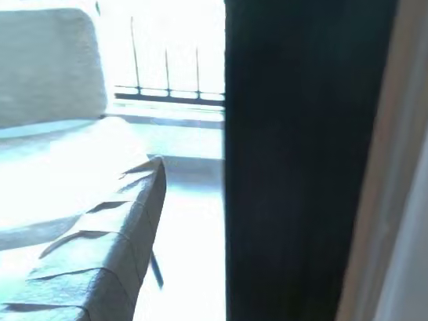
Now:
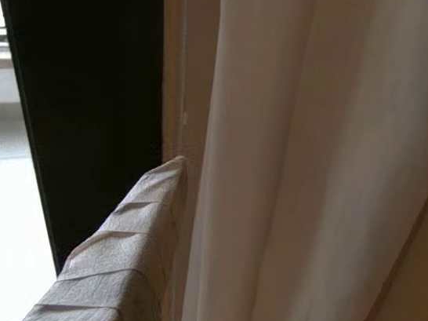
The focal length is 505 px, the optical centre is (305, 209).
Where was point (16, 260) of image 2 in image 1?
[195, 303]
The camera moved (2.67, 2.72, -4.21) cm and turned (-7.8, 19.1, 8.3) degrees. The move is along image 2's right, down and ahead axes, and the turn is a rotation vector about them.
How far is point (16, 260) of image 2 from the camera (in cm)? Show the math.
In image 1: (195, 303)
Lens distortion: small
Corrected for the turn = (195, 303) rotated by (7.8, -19.1, -8.3) degrees = (14, 271)
Parallax in y = 271 - 260 = 11 px
Pixels from centre = 271 - 209 = 62 px
Depth = (focal length · move down - pixels from centre · move ahead) / parallax = (505 · 2.72 - 62 · (-4.21)) / 11 = (1373.6 - (-261.02)) / 11 = 1634.62 / 11 = 148.6 cm
